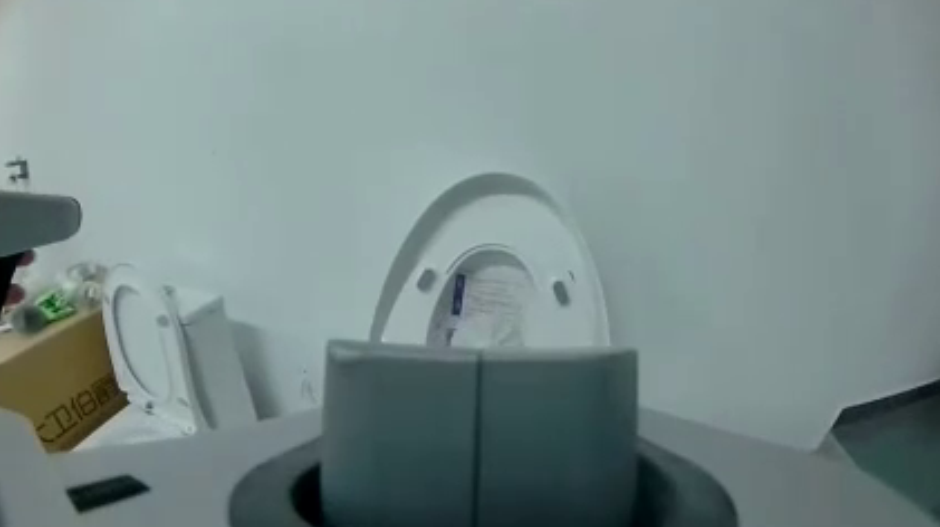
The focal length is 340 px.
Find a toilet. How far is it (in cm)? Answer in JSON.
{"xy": [494, 266], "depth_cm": 60.3}
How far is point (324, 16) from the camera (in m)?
0.59
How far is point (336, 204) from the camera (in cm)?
68.2
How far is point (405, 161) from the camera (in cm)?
64.6
